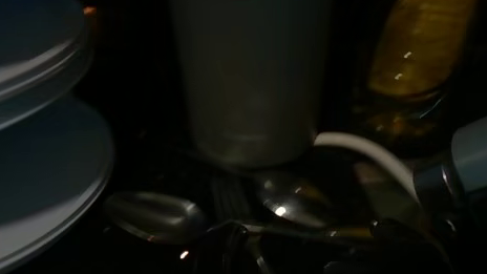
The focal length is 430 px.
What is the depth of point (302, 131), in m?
0.34
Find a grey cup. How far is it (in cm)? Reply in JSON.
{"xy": [248, 40], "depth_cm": 27.5}
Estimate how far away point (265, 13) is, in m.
0.26
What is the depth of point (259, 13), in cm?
26.3
